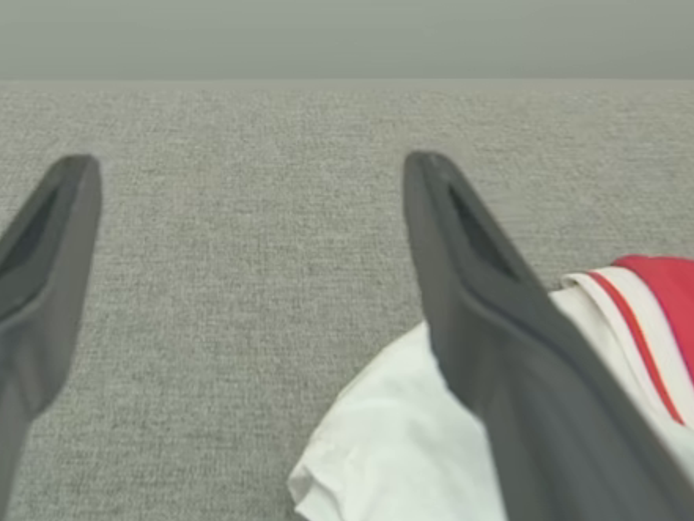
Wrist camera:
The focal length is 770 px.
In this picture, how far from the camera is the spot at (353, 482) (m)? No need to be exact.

0.20 meters

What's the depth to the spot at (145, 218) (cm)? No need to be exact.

27 centimeters

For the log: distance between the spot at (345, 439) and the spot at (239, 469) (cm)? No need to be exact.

3 centimeters

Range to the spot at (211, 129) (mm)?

323 millimeters

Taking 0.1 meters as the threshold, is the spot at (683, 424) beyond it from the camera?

yes

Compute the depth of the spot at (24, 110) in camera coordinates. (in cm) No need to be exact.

33 centimeters

